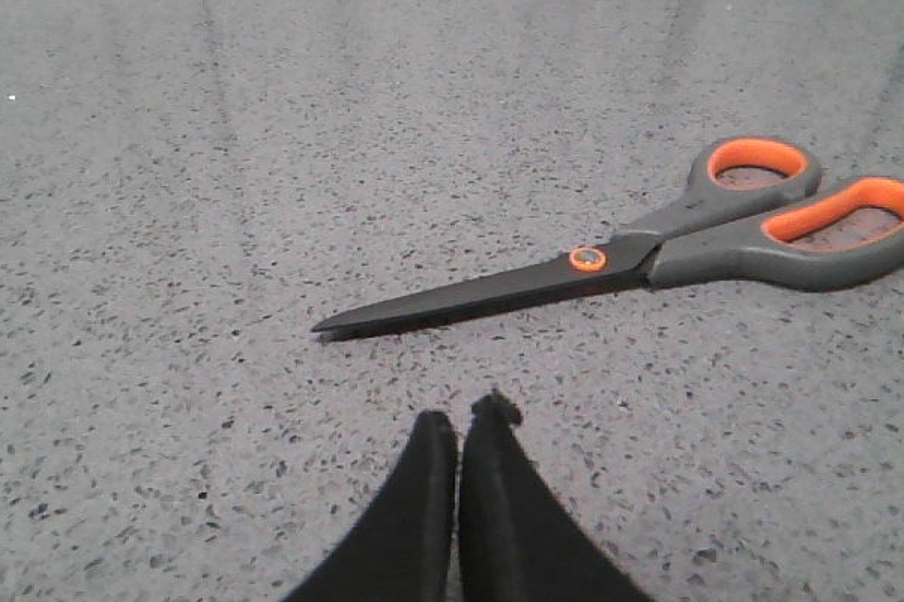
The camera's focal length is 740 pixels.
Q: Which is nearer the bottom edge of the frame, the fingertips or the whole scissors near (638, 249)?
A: the fingertips
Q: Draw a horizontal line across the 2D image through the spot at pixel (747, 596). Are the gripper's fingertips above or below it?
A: above
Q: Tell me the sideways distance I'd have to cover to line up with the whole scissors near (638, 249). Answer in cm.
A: 6 to the right
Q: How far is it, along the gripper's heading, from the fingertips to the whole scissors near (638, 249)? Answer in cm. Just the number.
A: 11
